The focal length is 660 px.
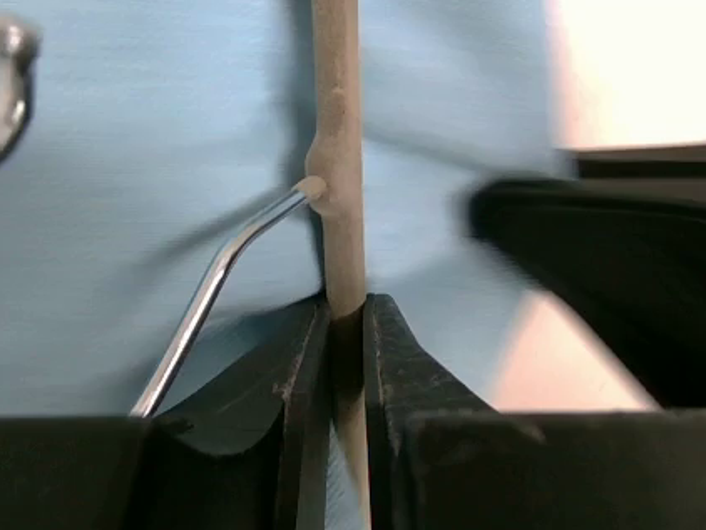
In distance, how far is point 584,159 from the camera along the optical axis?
13.8 centimetres

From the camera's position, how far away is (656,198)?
119 millimetres

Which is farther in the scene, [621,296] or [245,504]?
[621,296]

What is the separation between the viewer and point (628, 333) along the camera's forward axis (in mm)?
135

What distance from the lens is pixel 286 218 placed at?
0.141 metres

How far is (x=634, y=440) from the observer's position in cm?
3.3

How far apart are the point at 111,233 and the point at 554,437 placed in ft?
0.341

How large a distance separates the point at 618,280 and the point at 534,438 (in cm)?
10.8

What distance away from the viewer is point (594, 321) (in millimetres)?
140

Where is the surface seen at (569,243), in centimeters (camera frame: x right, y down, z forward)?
(4.6, -0.5, 13.6)

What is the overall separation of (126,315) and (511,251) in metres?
0.082

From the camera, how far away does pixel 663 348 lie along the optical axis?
0.430 ft

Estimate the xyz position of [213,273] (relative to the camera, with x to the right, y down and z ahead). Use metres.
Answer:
(-0.028, 0.002, 0.132)

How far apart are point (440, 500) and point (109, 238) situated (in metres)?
0.103

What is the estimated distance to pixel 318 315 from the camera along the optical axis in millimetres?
126

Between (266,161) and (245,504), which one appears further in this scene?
(266,161)

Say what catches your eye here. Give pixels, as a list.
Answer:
- cloth [139, 24]
